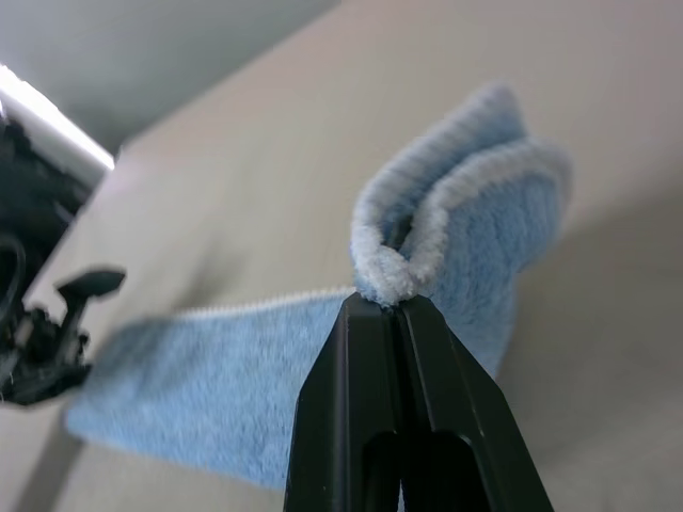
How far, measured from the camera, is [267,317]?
0.28 m

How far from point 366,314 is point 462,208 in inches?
1.76

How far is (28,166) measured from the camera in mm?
852

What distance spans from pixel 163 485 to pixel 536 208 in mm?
262

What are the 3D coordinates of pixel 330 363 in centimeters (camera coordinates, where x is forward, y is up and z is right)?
(6.8, -1.7, -0.1)

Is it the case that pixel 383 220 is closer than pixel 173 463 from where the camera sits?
Yes

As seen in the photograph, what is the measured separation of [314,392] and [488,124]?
82mm

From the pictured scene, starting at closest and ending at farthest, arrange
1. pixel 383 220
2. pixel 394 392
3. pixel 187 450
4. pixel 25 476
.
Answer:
pixel 394 392 < pixel 383 220 < pixel 187 450 < pixel 25 476

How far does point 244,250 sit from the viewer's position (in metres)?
0.35

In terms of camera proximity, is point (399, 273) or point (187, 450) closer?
point (399, 273)

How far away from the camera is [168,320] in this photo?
34.8 cm

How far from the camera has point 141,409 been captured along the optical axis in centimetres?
29.9

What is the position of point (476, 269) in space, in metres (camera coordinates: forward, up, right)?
(0.118, -0.004, 0.039)

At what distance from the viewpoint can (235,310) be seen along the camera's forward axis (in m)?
0.30

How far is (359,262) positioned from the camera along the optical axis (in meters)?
0.09

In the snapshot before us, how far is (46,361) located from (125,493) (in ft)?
0.42

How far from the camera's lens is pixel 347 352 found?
0.07m

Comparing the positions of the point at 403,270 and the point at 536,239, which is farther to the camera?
the point at 536,239

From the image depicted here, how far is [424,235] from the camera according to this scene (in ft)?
0.31

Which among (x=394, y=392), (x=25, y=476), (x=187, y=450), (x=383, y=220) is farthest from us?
(x=25, y=476)

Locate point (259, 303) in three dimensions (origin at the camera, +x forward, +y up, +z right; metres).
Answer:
(0.290, -0.033, -0.052)

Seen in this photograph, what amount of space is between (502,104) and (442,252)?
45 millimetres

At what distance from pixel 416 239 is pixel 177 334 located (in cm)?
27.9
